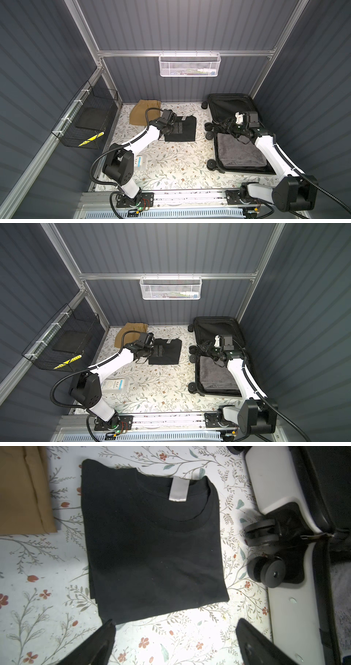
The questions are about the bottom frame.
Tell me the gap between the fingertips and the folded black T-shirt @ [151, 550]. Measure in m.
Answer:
~0.131 m
